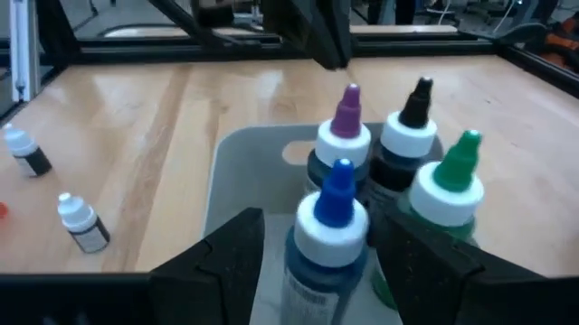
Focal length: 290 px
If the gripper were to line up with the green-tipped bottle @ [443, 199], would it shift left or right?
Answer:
right
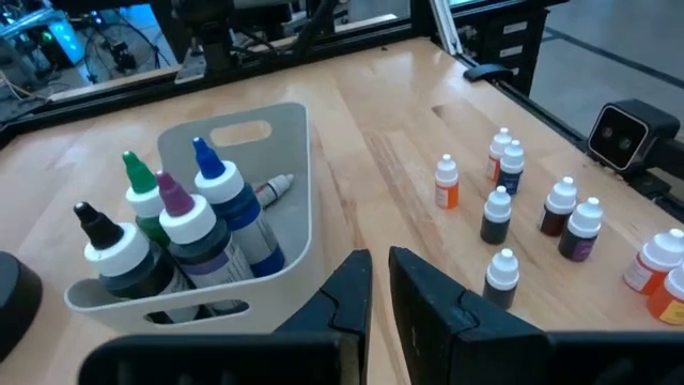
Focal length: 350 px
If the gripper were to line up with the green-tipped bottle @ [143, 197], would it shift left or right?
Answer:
left
